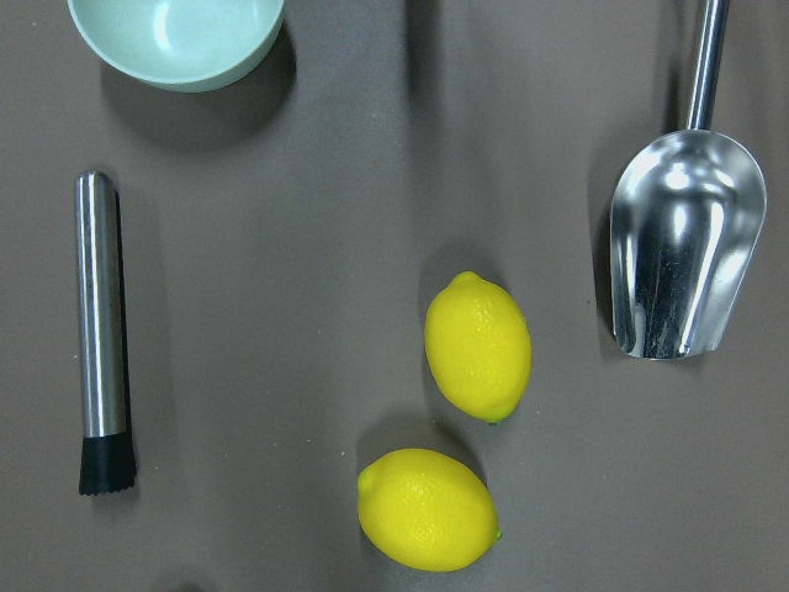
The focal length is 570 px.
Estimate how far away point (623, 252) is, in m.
0.374
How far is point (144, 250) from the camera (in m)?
0.388
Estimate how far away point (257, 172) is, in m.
0.394
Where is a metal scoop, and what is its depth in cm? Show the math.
Pixel: (684, 247)
Edges: (630, 161), (766, 207)
Apparent span = sqrt((766 - 630)**2 + (207 - 161)**2) = 144 px
Real span ~ 9.1 cm
Depth = focal length * real span / apparent span = 570 * 9.1 / 144 = 36.0 cm
